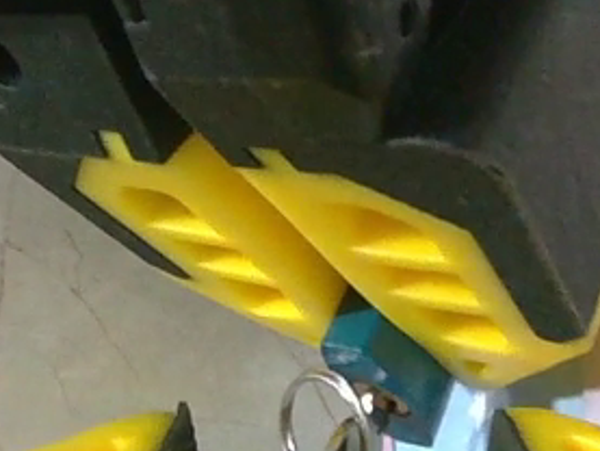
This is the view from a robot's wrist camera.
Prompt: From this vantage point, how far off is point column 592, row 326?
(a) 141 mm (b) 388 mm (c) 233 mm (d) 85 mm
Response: d

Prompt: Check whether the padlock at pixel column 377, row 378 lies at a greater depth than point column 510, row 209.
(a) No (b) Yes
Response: b

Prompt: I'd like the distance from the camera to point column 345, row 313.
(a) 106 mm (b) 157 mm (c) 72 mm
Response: a

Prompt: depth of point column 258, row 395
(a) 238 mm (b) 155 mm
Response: b

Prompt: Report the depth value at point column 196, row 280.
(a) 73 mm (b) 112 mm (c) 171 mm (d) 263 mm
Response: b

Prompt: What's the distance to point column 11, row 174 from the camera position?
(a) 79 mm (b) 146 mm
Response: b

